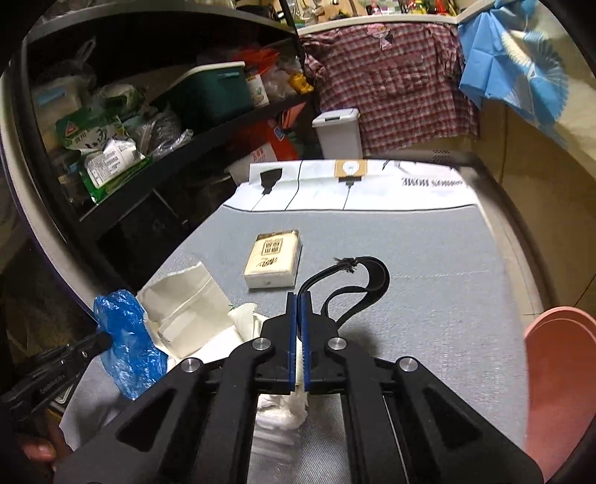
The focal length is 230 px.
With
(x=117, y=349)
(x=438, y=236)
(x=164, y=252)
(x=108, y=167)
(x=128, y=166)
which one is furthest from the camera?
(x=164, y=252)

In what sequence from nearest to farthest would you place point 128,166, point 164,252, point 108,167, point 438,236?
point 438,236, point 108,167, point 128,166, point 164,252

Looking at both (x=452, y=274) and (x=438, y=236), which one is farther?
(x=438, y=236)

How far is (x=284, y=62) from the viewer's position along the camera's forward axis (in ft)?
2.906

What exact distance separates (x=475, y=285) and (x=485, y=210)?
2.601 ft

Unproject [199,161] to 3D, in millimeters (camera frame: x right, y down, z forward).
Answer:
(-295, -249, 608)

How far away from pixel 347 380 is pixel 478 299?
0.178 meters

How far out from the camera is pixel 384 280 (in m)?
0.133

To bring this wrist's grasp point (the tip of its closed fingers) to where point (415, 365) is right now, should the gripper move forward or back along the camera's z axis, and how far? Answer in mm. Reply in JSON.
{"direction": "back", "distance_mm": 67}

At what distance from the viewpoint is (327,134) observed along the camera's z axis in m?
0.915

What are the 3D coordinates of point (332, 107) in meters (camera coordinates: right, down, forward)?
(0.179, -0.703, 1.013)

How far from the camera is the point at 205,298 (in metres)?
0.192

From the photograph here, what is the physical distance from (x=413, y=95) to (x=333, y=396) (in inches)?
46.78

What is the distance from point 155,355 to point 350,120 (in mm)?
987

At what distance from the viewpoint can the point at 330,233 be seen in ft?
0.982

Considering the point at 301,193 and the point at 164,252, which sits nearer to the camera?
the point at 301,193

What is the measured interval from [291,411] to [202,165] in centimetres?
66.9

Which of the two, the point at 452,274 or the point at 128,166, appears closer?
the point at 452,274

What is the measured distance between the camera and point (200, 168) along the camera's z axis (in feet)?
2.031

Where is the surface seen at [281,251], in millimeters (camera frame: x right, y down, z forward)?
(-18, 8, 255)

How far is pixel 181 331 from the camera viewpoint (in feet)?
0.593

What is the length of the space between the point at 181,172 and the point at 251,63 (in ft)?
1.502

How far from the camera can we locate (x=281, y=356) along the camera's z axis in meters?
0.075

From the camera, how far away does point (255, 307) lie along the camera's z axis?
0.188 metres

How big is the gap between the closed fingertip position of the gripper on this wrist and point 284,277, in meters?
0.108

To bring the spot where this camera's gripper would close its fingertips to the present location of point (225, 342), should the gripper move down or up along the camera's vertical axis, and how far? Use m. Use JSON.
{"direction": "down", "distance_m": 0.054}

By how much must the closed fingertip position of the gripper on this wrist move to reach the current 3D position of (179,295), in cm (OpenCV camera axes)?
(-10.5, 0.9, 5.0)
